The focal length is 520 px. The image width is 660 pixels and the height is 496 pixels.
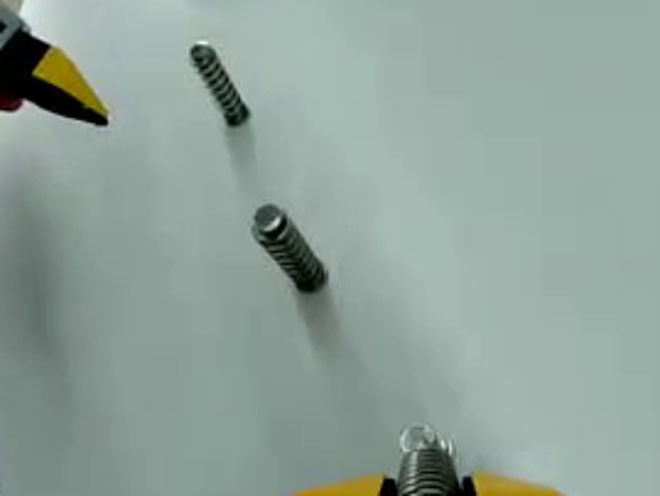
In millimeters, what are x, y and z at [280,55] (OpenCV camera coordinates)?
(-35, -124, 320)

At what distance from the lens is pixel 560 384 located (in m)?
0.192

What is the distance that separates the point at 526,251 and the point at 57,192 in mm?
300

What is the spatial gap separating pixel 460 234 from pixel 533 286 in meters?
0.042

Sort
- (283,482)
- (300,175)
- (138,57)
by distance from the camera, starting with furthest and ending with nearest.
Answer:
(138,57) → (300,175) → (283,482)

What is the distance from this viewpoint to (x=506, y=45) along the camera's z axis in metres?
0.277

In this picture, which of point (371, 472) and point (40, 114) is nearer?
point (371, 472)

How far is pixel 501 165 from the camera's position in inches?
9.56

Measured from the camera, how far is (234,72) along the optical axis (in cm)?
32.3

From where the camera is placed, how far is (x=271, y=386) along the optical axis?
22.5cm

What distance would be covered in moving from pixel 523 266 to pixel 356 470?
115mm

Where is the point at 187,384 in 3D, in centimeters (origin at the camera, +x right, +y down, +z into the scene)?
(-7.0, 6.5, 23.7)

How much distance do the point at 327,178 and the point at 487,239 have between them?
0.290 feet

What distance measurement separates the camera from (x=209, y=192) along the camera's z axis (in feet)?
0.928

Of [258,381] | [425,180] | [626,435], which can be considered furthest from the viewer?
[425,180]

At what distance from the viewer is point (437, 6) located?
1.002 feet

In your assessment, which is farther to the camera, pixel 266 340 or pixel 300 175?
pixel 300 175

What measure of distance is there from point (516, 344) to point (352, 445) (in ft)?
0.267

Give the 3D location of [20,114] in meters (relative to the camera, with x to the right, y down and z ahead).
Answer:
(-0.278, -0.112, 0.387)

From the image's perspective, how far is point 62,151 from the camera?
34.2 centimetres

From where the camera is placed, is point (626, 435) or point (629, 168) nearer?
point (626, 435)

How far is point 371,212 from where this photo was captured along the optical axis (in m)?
0.250

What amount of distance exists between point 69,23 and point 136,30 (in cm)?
11.8
